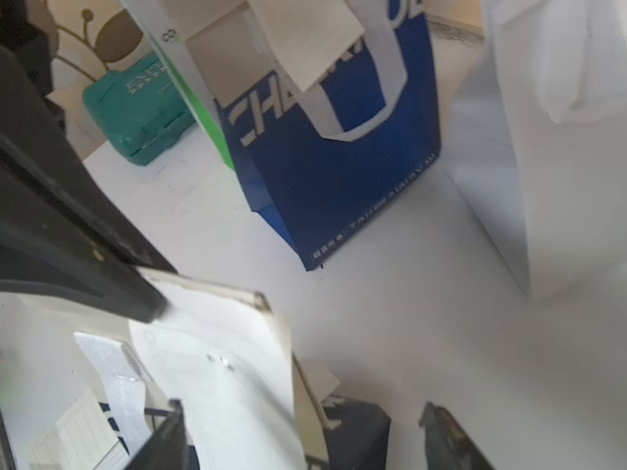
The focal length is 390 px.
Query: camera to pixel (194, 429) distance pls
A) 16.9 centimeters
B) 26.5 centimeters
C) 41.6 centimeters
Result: A) 16.9 centimeters
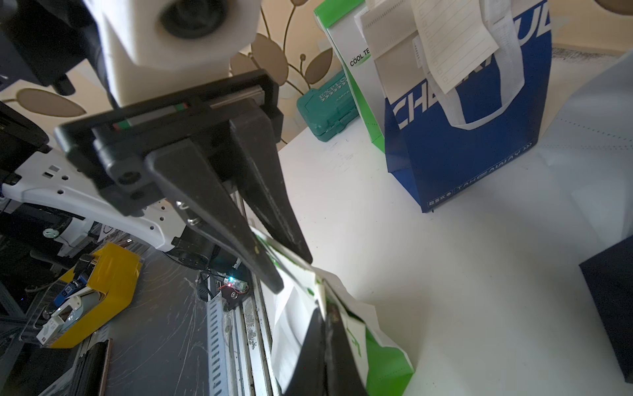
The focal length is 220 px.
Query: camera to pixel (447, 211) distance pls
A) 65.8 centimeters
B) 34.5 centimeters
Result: B) 34.5 centimeters
